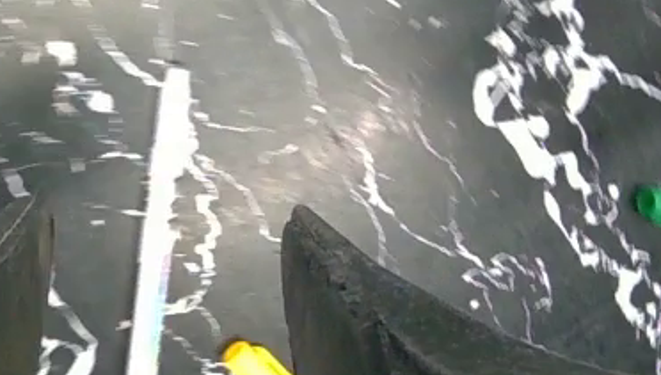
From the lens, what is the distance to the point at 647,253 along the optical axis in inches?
13.54

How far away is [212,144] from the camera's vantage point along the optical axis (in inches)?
10.85

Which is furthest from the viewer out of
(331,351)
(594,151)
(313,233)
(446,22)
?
(594,151)

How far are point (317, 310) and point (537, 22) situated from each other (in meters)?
0.231

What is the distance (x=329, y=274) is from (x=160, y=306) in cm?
18.2

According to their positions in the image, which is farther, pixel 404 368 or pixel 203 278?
pixel 203 278

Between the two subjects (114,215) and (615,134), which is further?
(615,134)

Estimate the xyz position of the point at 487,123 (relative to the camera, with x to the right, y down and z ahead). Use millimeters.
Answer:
(58, -25, 310)

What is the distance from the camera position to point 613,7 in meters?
0.318

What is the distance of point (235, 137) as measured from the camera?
0.278 m

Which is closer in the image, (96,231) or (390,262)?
(96,231)

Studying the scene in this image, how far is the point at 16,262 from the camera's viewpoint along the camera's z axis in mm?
106

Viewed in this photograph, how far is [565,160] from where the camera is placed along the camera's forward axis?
324 millimetres

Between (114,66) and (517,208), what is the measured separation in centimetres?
16.6

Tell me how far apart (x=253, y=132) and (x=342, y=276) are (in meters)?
0.181

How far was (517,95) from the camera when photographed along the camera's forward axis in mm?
312

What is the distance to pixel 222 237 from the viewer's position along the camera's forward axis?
28.3cm

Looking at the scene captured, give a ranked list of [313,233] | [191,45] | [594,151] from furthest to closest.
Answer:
[594,151], [191,45], [313,233]

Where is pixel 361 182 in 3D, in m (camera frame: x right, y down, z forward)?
(0.010, -0.002, 0.297)

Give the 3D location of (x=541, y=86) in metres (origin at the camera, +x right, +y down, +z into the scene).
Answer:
(0.079, -0.040, 0.314)

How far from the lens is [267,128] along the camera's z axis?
0.923ft

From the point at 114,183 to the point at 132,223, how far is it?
0.052 ft

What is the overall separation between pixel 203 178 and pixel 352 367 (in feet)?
0.644
